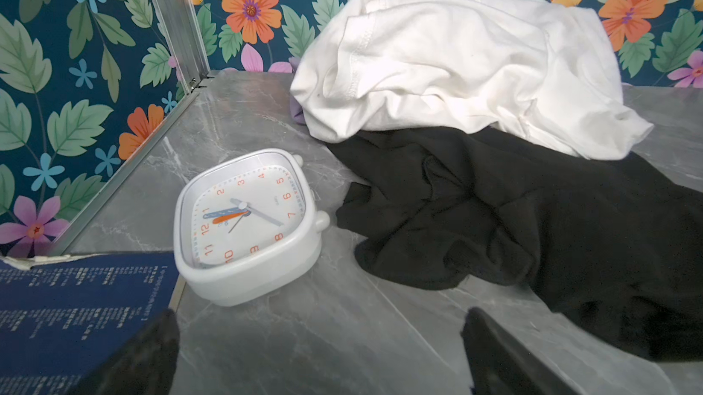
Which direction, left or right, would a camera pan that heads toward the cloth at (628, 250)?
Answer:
Right.
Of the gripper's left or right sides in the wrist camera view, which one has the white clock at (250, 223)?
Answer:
Left.
